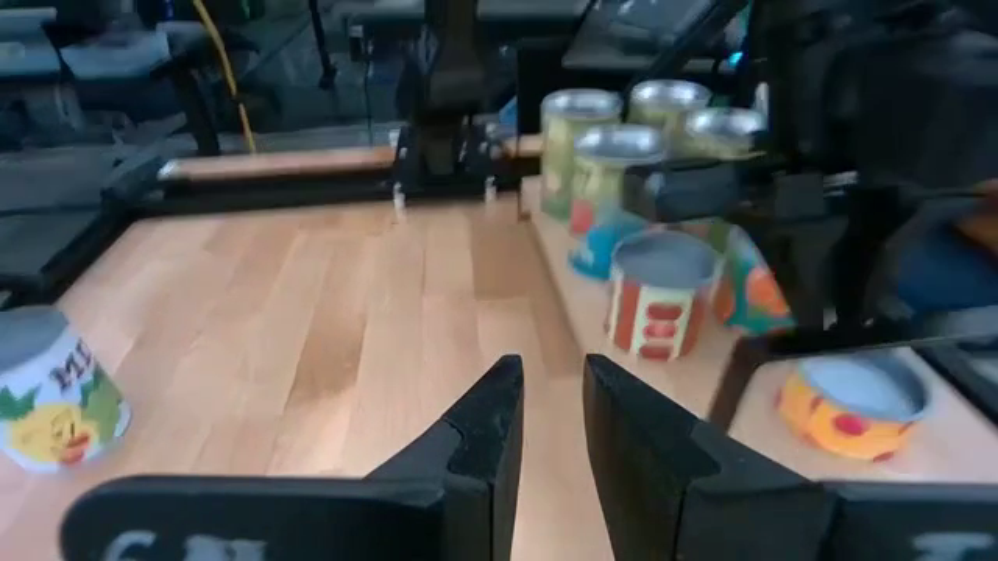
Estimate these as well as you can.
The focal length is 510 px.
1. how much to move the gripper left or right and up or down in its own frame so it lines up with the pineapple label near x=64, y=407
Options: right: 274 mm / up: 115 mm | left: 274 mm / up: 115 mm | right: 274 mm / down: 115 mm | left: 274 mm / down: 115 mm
left: 274 mm / down: 115 mm
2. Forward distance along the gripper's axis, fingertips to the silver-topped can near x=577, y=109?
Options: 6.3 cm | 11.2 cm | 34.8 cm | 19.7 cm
34.8 cm
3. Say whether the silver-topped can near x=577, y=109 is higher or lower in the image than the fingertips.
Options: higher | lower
higher
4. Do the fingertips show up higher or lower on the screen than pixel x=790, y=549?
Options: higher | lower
higher
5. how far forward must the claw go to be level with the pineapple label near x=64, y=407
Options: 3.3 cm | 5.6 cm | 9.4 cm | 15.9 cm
15.9 cm
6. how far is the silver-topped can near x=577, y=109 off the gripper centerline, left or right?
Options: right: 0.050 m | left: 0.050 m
right: 0.050 m
